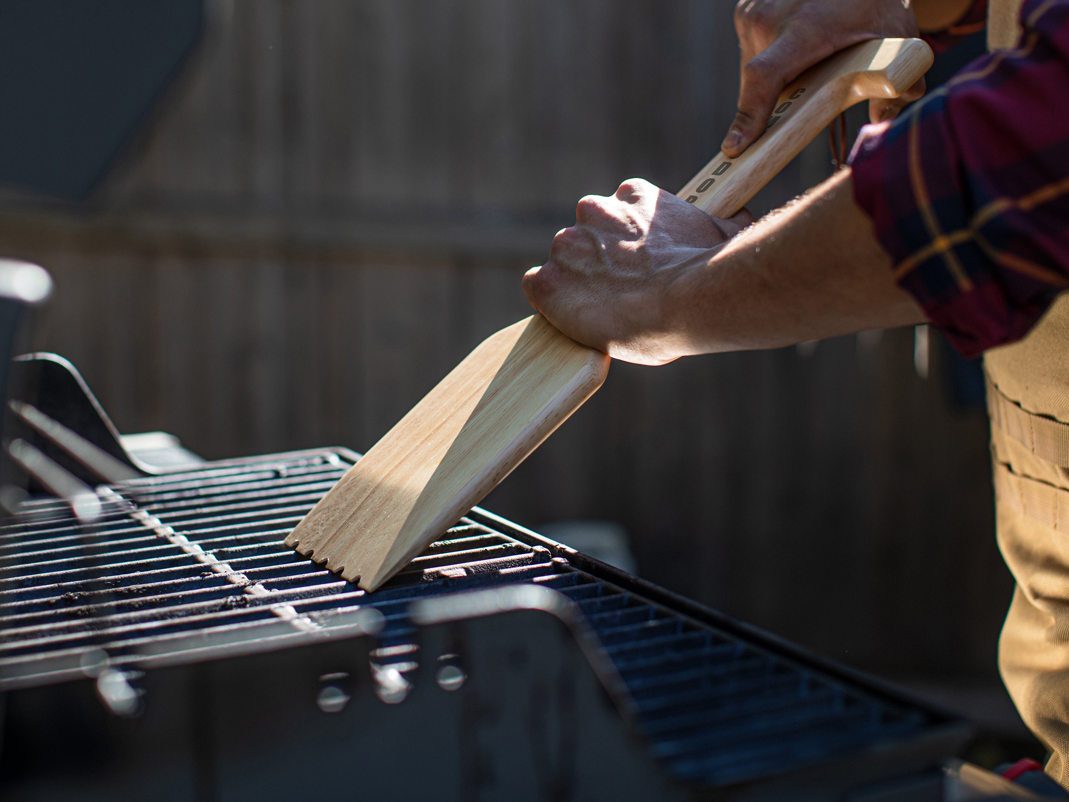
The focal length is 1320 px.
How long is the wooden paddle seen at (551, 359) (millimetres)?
It measures roughly 430 millimetres.
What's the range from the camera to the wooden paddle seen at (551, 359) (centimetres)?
It's 72.4 centimetres away.
